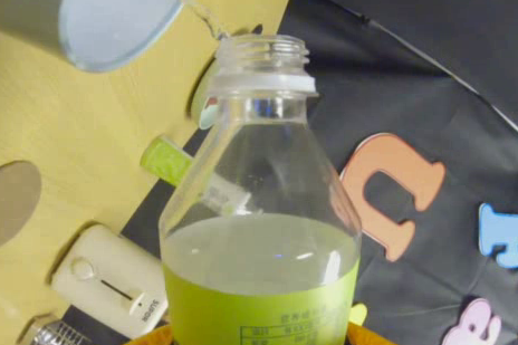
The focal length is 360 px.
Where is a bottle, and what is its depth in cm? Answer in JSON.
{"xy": [261, 259], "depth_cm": 8.8}
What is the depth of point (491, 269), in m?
0.960
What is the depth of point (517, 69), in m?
0.844
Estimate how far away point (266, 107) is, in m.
0.098
